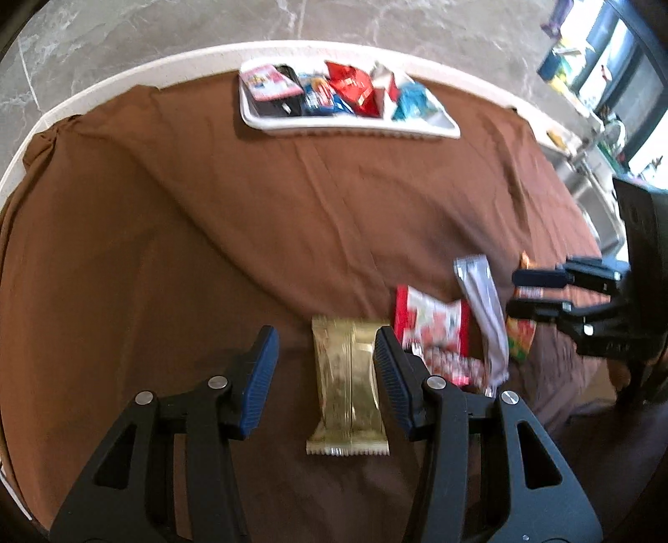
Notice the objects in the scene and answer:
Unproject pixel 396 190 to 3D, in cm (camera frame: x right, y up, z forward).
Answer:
(7.2, 8.3, 25.3)

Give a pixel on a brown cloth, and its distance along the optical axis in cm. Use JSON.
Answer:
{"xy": [250, 217], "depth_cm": 20.7}

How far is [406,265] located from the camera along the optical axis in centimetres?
21.2

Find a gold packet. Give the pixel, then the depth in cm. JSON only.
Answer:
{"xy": [348, 384], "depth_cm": 15.4}

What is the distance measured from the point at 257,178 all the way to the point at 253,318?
126 mm

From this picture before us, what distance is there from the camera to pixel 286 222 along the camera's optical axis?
20.9 cm

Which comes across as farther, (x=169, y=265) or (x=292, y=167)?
(x=292, y=167)

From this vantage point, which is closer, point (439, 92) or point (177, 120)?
point (177, 120)

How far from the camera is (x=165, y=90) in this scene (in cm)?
27.9

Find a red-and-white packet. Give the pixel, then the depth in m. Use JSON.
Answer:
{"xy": [434, 330], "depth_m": 0.195}

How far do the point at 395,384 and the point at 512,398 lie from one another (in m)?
0.04

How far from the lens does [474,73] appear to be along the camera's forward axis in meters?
0.42

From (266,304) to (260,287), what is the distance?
0.55 inches

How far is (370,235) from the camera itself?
0.714 feet

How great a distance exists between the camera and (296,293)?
19.3 centimetres

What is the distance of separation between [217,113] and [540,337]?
47.8 centimetres

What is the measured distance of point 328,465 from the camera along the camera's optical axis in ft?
0.49

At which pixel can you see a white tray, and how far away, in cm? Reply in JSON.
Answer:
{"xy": [355, 129], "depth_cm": 28.1}

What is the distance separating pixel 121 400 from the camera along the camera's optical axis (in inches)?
5.51

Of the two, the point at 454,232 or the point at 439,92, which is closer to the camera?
the point at 454,232

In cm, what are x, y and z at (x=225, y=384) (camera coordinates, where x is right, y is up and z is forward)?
(-3.3, -3.6, 7.4)
